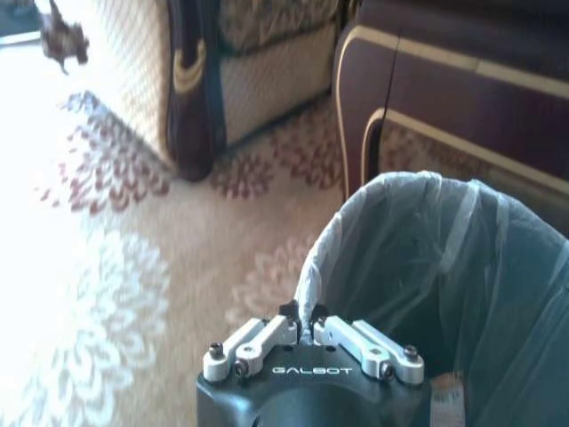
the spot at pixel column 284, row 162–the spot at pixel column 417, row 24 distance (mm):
656
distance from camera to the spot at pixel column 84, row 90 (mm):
1345
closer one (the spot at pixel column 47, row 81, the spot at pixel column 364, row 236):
spot at pixel column 364, row 236
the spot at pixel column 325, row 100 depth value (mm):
1353
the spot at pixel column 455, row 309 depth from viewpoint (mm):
258
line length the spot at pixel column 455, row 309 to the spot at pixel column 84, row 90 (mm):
1634
